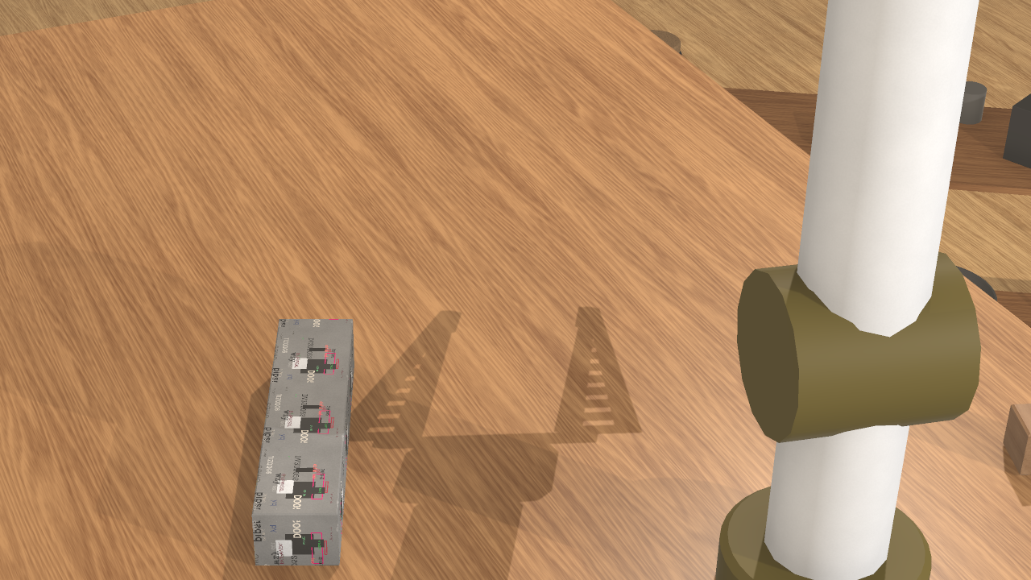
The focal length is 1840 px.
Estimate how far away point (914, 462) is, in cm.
109.7
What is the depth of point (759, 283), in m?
0.90
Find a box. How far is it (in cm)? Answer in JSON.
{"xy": [305, 445], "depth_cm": 103.8}
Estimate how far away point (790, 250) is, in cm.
129.9
